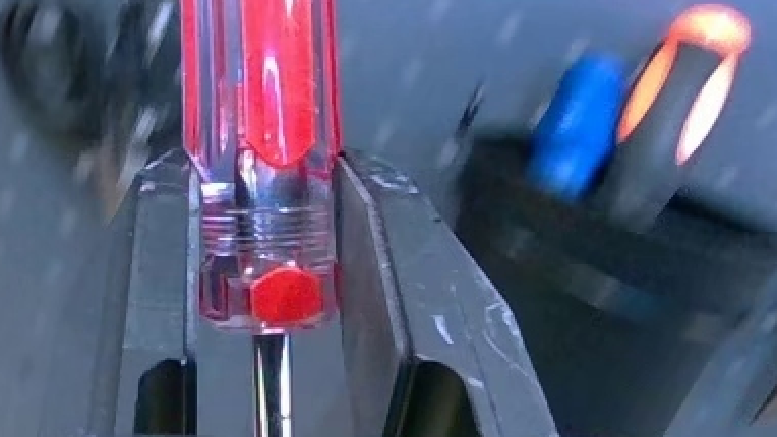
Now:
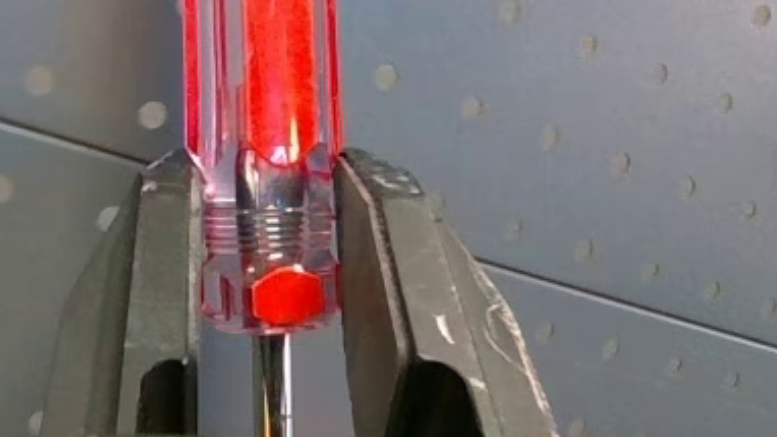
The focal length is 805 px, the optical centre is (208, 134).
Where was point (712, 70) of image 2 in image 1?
out of view
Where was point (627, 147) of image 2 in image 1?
out of view
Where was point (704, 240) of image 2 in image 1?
out of view
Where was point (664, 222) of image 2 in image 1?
out of view
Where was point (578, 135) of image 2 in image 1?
out of view
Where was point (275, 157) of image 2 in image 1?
moved
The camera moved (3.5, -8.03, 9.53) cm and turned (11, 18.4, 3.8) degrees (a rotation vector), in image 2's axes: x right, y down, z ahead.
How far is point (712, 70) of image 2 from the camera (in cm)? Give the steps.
Match in image 1: out of view, so can't triangulate
Estimated depth ≈ 21.0 cm
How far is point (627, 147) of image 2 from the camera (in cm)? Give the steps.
Match in image 1: out of view, so can't triangulate
Estimated depth ≈ 20.7 cm
